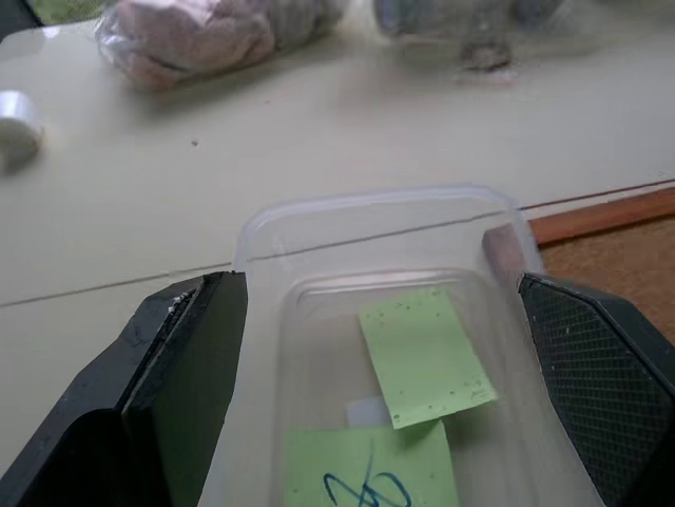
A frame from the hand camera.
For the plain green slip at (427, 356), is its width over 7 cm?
no

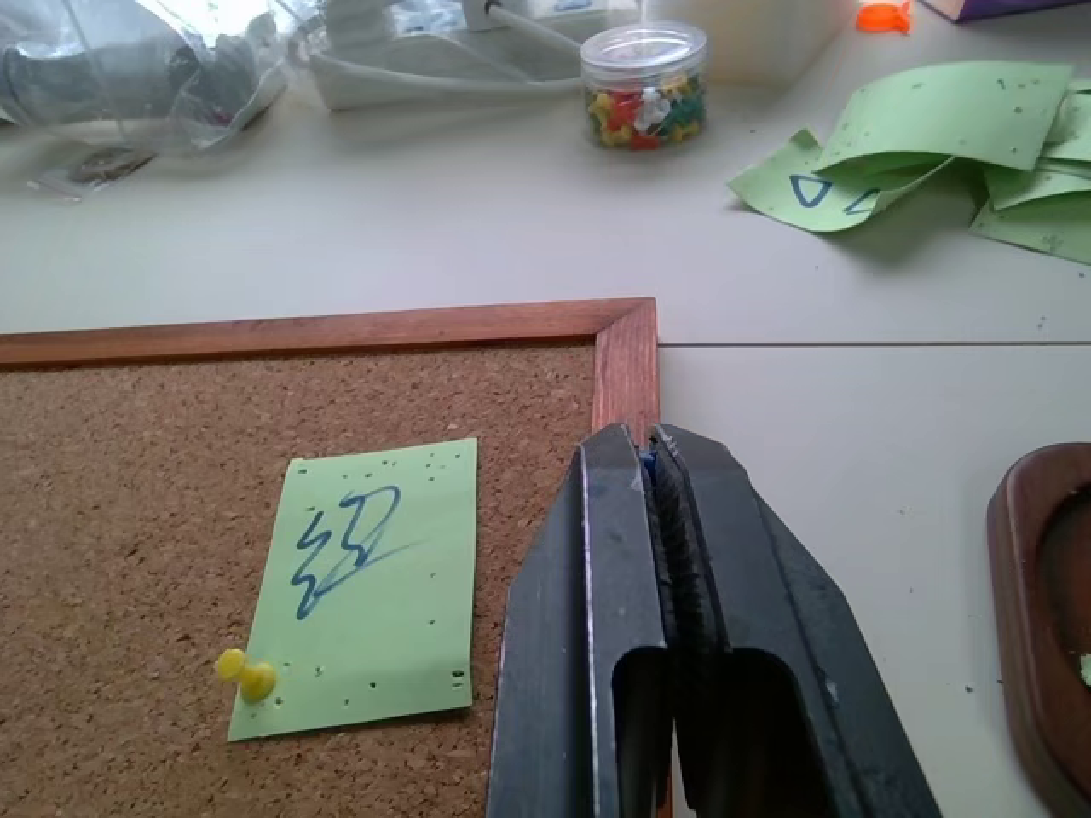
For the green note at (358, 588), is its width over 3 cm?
yes

